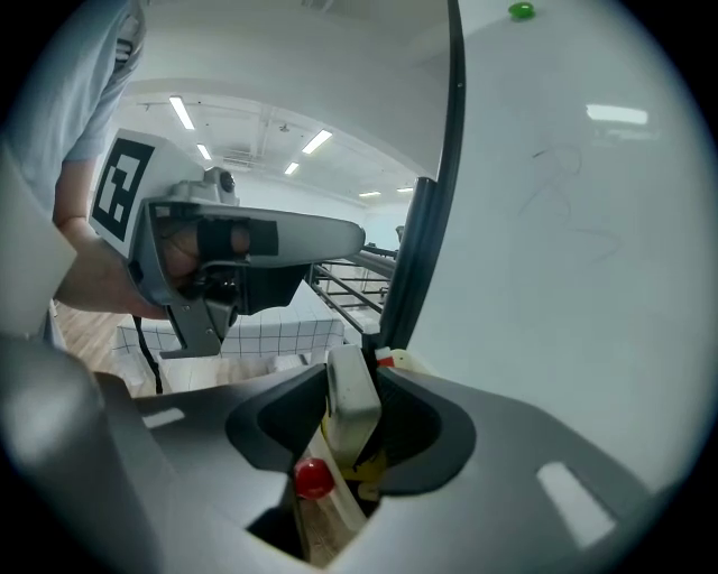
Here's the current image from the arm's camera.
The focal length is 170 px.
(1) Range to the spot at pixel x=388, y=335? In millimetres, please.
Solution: About 178 millimetres from the camera.
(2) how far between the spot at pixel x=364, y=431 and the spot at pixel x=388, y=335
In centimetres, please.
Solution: Roughly 10.4 centimetres in a straight line.
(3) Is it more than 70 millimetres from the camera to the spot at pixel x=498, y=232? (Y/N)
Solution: Y
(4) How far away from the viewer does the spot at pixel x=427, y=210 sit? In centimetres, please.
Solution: The spot at pixel x=427, y=210 sits about 14.0 centimetres away.
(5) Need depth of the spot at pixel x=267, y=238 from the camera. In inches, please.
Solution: That's 3.2 inches.
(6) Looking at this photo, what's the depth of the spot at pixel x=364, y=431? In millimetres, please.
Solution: Roughly 84 millimetres from the viewpoint.
